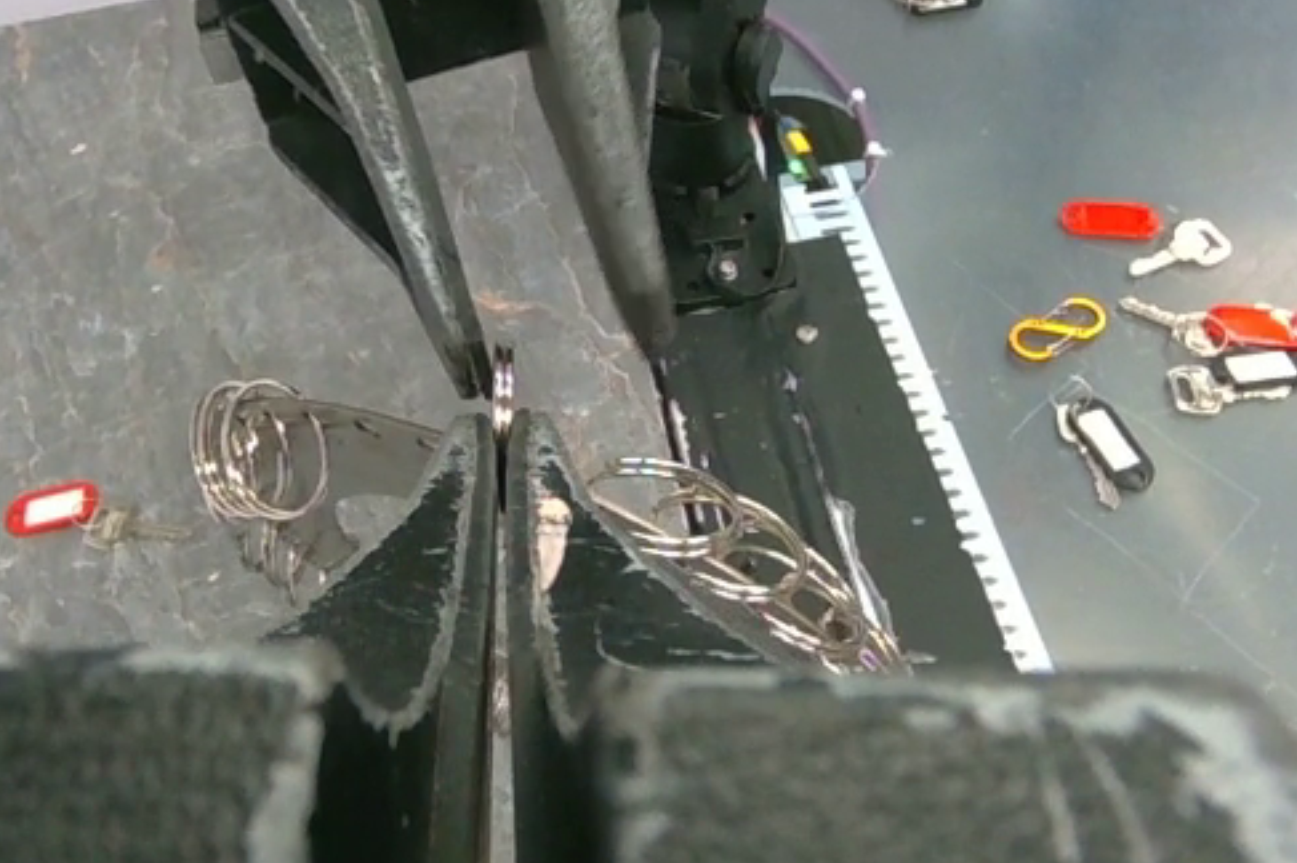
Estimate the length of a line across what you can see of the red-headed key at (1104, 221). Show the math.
Actual size ≈ 5.1 cm
Edge pixels: (1058, 221), (1159, 221)
Size in the image = 1159 − 1058 = 101 px
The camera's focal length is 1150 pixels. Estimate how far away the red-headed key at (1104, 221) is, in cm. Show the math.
Depth = focal length × actual size / size in the image = 1150 × 5.1 / 101 = 58.1 cm
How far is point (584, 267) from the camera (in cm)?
63.1
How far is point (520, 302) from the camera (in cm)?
62.2
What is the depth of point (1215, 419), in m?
0.527
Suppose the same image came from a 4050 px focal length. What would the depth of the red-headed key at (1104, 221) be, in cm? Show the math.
Depth = focal length × actual size / size in the image = 4050 × 5.1 / 101 = 204.5 cm
